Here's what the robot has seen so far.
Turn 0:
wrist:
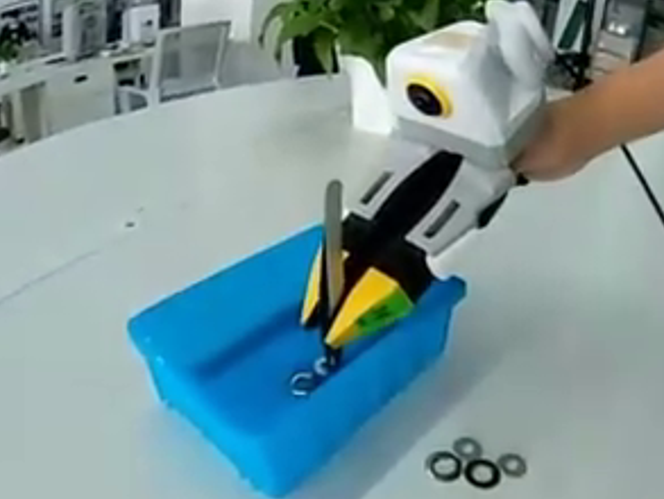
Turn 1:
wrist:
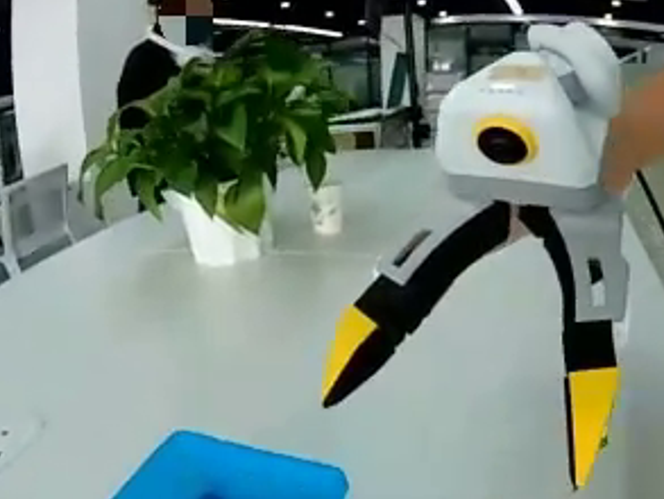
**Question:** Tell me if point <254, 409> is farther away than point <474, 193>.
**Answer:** Yes

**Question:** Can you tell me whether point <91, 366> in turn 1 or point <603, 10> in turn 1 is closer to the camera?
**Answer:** Point <91, 366> in turn 1

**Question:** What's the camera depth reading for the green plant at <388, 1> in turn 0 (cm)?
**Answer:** 61.4 cm

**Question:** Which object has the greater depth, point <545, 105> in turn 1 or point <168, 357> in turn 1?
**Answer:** Point <168, 357> in turn 1

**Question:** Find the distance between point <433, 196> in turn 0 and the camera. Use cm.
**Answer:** 28.4 cm

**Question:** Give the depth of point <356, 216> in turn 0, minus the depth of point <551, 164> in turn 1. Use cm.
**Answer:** 8.8 cm

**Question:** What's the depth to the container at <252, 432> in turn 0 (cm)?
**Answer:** 18.3 cm

